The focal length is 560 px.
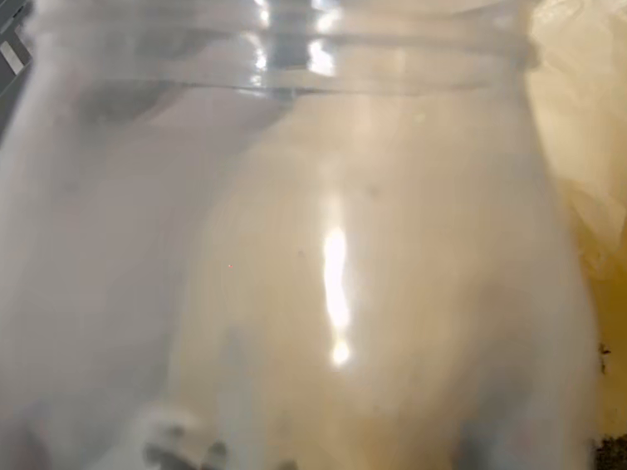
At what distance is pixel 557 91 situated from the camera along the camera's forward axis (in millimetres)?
258

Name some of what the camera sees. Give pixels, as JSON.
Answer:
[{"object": "open clear jar", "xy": [269, 182]}]

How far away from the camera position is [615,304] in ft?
1.287

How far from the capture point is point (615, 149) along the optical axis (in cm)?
28.2

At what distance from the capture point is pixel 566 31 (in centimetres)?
23.1

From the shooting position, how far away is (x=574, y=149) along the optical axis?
11.31 inches
